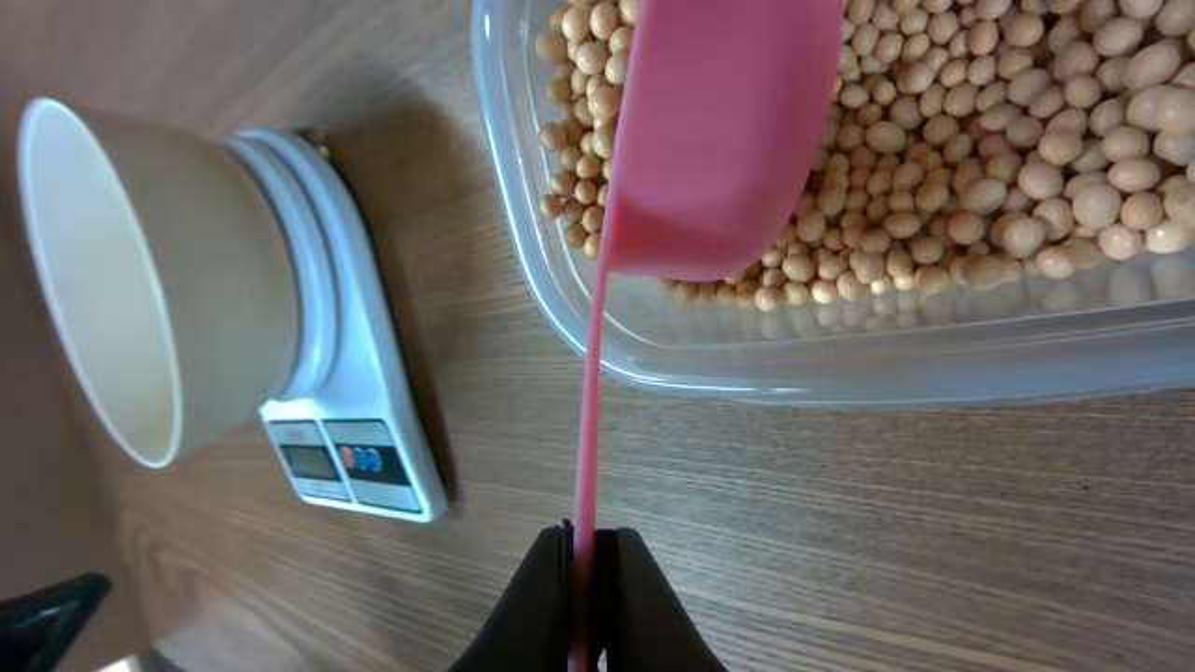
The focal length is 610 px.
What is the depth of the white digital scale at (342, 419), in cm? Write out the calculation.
True size ~ 21.2 cm
Edges: (256, 131), (369, 512)
Apparent size = sqrt((369 - 256)**2 + (512 - 131)**2) = 397 px
Distance = focal length * true size / apparent size = 610 * 21.2 / 397 = 32.6 cm
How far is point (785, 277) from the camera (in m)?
0.143
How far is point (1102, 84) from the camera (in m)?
0.105
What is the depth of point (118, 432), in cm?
30.8
